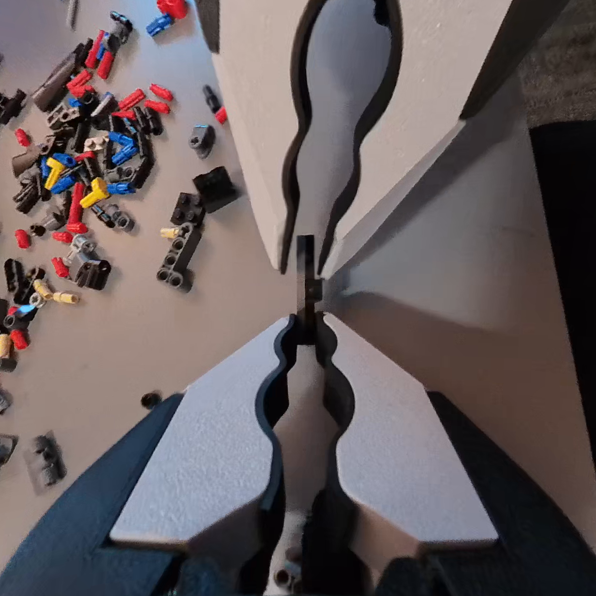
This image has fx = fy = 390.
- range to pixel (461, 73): 10 centimeters
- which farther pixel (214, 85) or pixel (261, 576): pixel (214, 85)
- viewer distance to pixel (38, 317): 21 centimeters
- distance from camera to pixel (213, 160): 21 centimeters
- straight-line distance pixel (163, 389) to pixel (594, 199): 27 centimeters
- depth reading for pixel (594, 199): 24 centimeters
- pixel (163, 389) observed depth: 18 centimeters
